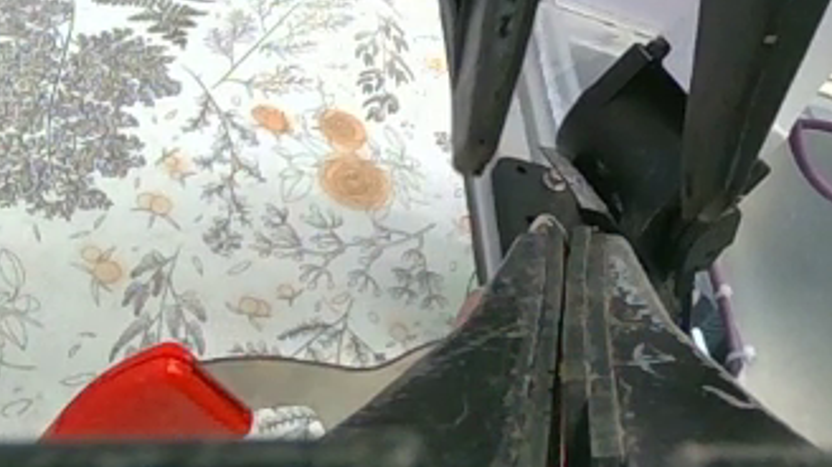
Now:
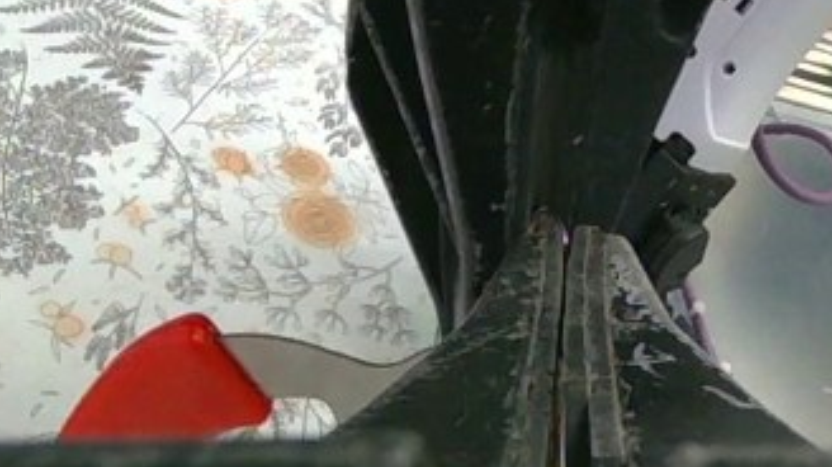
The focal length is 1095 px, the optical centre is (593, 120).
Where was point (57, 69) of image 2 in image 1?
[103, 20]
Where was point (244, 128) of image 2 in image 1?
[284, 87]
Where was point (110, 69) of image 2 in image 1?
[155, 23]
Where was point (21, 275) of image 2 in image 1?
[63, 218]
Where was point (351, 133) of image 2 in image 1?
[388, 99]
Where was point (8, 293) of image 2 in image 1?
[50, 235]
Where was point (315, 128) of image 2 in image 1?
[354, 92]
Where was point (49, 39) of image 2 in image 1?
out of view
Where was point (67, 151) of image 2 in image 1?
[111, 100]
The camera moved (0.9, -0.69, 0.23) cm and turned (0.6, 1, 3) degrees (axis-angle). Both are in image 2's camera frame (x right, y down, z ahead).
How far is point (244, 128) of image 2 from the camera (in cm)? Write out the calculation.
Same point in image 1: (284, 87)
Lens distortion: small
With the camera's turn undone = (284, 87) rotated by (-0.6, -1, -3) degrees = (262, 115)
Shift in x = 262 - 244 = 18 px
Pixels from centre = 262 - 593 = -331 px
Depth = (focal length × move right - pixels from centre × move ahead) / shift = (1095 × 0.9 - (-331) × 0.23) / 18 = (985.5 - (-76.13)) / 18 = 1061.63 / 18 = 59.0 cm
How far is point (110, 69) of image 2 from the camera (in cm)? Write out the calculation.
Same point in image 1: (155, 23)
Lens distortion: small
With the camera's turn undone = (155, 23) rotated by (-0.6, -1, -3) degrees = (129, 58)
Shift in x = 129 - 110 = 19 px
Pixels from centre = 129 - 593 = -464 px
Depth = (focal length × move right - pixels from centre × move ahead) / shift = (1095 × 0.9 - (-464) × 0.23) / 19 = (985.5 - (-106.72)) / 19 = 1092.22 / 19 = 57.5 cm
